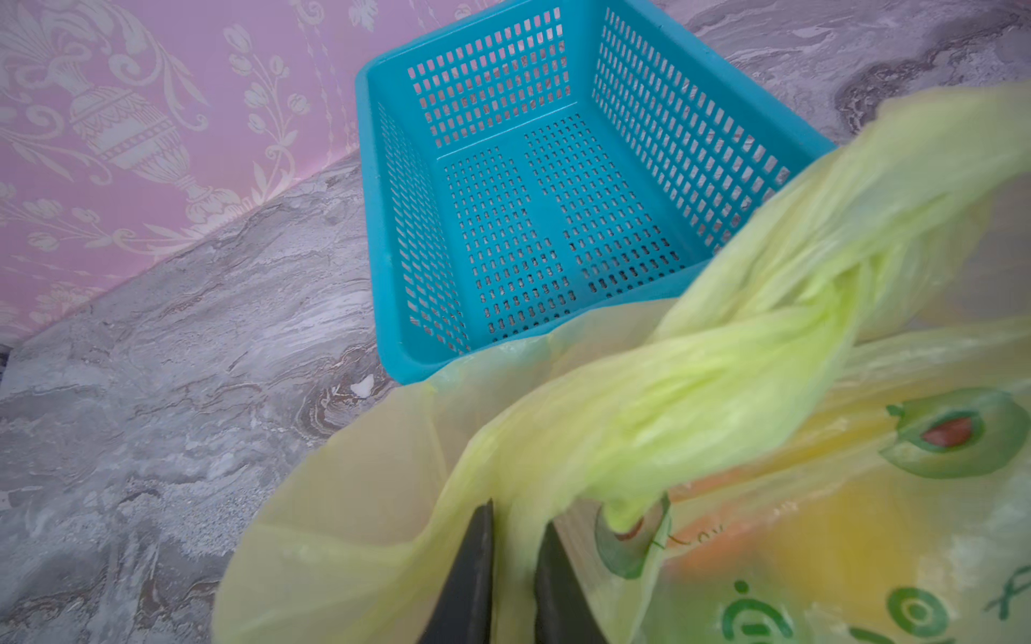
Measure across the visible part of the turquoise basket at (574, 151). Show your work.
True size ≈ 26.4 cm
Opposite edges: (367, 223), (765, 92)
Size in the image = √((765 - 367)² + (223 - 92)²) = 419 px
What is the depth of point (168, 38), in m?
0.359
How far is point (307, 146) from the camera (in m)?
0.482
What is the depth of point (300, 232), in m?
0.425
